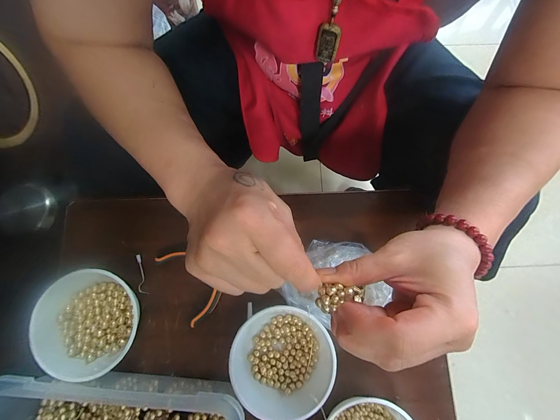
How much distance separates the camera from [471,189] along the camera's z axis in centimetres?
21.7

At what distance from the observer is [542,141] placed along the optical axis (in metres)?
0.224

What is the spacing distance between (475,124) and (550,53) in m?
0.071

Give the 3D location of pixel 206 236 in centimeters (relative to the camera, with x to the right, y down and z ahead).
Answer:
(-4.4, 1.6, 15.0)

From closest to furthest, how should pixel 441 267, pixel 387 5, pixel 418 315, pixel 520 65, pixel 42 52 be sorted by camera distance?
1. pixel 418 315
2. pixel 441 267
3. pixel 387 5
4. pixel 520 65
5. pixel 42 52

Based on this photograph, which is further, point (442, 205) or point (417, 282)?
point (442, 205)

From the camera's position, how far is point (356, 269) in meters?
0.188

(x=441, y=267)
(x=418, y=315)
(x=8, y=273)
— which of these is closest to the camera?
(x=418, y=315)

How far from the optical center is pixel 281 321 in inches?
12.42

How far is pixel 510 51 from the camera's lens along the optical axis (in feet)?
0.785

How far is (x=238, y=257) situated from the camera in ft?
0.499

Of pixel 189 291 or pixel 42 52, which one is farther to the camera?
pixel 42 52

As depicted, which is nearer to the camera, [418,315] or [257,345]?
[418,315]

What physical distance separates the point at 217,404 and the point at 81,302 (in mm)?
214

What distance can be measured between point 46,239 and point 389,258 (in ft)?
2.100

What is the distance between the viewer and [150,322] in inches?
12.77

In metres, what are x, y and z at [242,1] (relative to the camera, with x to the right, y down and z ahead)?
(-0.031, -0.170, 0.208)

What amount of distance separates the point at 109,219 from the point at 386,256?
348mm

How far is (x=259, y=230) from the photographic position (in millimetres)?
147

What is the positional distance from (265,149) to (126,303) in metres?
0.299

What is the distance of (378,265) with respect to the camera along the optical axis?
186 millimetres

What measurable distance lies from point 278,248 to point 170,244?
24.5 cm

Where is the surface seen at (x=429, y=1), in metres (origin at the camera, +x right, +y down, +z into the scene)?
(0.112, -0.157, 0.191)
